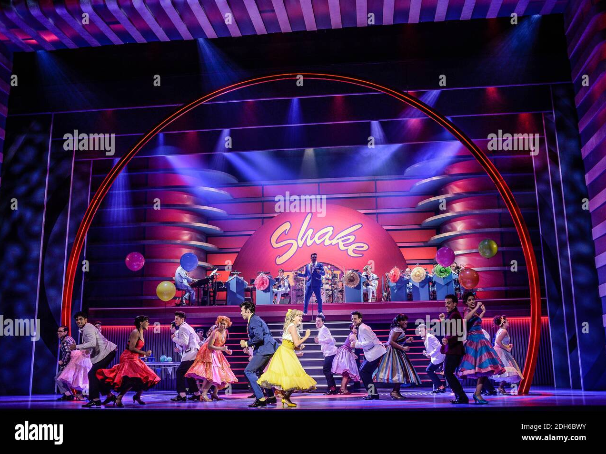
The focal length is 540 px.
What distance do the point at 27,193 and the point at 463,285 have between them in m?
10.0

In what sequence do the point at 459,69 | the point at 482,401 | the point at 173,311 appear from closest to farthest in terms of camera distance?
the point at 482,401 < the point at 459,69 < the point at 173,311

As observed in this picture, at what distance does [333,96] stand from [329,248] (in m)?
6.26

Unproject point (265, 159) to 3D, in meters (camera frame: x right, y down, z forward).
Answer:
(-1.20, -2.18, 17.37)

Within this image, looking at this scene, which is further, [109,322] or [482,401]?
[109,322]

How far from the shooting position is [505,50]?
431 inches

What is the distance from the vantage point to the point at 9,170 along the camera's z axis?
1209 cm

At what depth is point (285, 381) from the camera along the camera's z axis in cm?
715

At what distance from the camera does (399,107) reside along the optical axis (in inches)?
460

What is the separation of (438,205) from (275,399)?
10902mm

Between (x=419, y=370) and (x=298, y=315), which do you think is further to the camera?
(x=419, y=370)

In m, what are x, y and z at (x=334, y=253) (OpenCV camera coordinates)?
(1.00, 0.82, 16.93)

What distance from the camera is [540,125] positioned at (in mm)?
12261

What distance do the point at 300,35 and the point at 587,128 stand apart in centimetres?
602

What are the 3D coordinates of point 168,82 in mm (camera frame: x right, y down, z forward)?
(-2936, -3143, 11728)

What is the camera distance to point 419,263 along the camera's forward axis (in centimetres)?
1768

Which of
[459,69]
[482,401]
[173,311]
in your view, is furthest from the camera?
[173,311]

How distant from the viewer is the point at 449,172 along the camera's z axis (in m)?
16.0

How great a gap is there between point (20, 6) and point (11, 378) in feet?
25.0

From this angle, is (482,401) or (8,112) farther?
(8,112)

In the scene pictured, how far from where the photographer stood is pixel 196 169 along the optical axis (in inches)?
654

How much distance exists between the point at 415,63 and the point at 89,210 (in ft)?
23.4

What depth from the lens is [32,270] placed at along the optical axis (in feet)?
39.4
